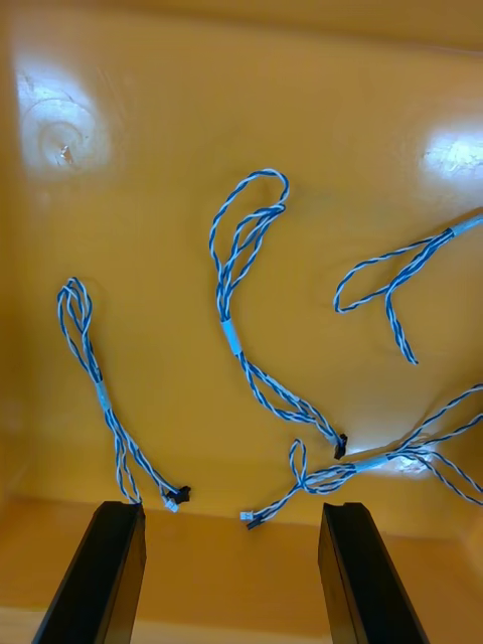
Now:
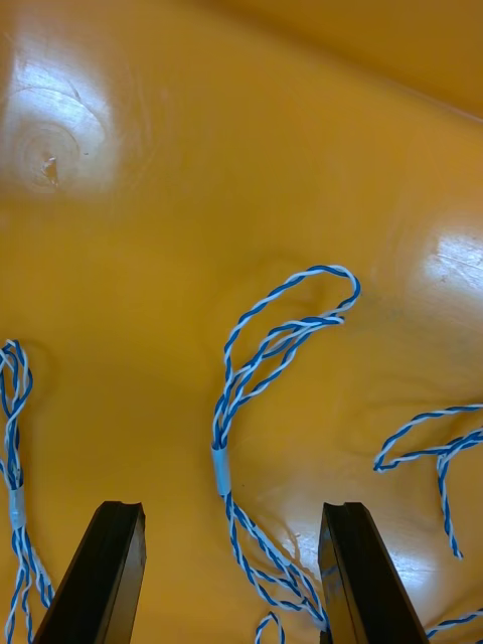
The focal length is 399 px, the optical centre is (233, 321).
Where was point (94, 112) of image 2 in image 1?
[84, 107]
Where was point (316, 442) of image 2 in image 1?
[294, 303]
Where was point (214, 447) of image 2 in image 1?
[222, 320]
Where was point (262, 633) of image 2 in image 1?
[293, 456]
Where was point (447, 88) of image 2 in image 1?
[316, 20]
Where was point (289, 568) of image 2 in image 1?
[299, 402]
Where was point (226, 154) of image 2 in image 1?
[178, 111]
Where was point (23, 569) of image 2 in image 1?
[118, 438]
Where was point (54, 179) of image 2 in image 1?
[71, 160]
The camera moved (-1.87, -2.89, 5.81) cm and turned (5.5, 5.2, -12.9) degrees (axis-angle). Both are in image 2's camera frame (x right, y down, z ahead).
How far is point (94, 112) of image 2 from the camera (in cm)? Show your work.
Same point in image 1: (84, 107)
Lens distortion: small
Without the rotation = (84, 107) rotated by (-5.5, -5.2, 12.9) degrees = (97, 117)
Shift in y = 117 - 112 = 5 px, too small to triangulate
Depth: about 11.7 cm
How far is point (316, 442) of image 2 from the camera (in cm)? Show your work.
Same point in image 1: (294, 303)
Lens distortion: small
Without the rotation = (294, 303) rotated by (-5.5, -5.2, 12.9) degrees = (256, 351)
Shift in y = 351 - 442 = -91 px
Pixels from centre = 351 - 321 = 30 px
Depth = (focal length * move down - pixels from centre * move ahead) / shift = (399 * (-2.89) - 30 * 5.81) / (-91) = (-1153.11 - 174.3) / (-91) = -1327.41 / (-91) = 14.6 cm
